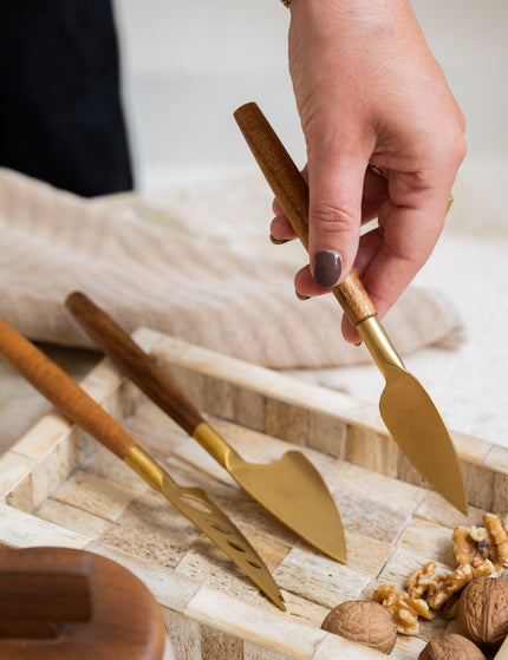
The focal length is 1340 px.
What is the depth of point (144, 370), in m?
0.722
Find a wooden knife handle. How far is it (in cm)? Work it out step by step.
Position in the image: (295, 200)
Endpoints: (243, 105), (364, 320)
Size in pixels = √((364 - 243)² + (320 - 105)²) = 247 px
Actual size ≈ 11.8 cm
Depth = focal length × actual size / size in pixels = 1340 × 11.8 / 247 = 64.0 cm
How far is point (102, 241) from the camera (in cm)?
95.4
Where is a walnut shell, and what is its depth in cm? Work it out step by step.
Position in the image: (363, 623)
Endpoints: (329, 613), (396, 634)
Size in pixels = √((396 - 329)² + (634 - 613)²) = 70 px
Actual size ≈ 3.0 cm
Depth = focal length × actual size / size in pixels = 1340 × 3.0 / 70 = 57.4 cm
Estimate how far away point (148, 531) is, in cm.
66.5
